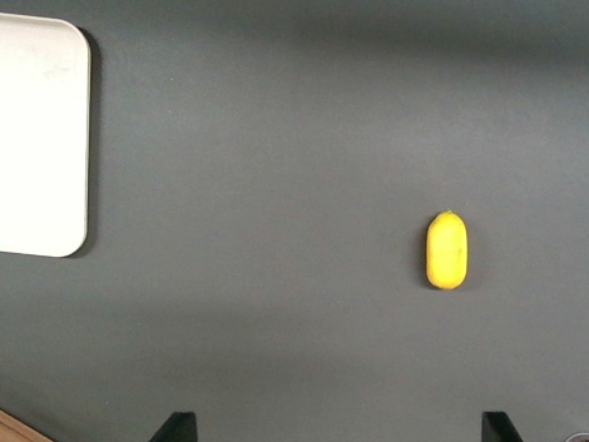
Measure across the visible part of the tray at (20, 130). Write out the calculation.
Actual size ≈ 26.9 cm
Opposite edges: (26, 16), (26, 253)
Size in the image = 253 - 16 = 237 px
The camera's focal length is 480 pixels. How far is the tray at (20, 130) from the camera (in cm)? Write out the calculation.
Depth = focal length × actual size / size in the image = 480 × 26.9 / 237 = 54.5 cm
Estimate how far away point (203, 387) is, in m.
0.60
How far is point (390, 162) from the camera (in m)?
0.56
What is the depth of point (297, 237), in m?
0.57
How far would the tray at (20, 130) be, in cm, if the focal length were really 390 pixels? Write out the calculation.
Depth = focal length × actual size / size in the image = 390 × 26.9 / 237 = 44.3 cm
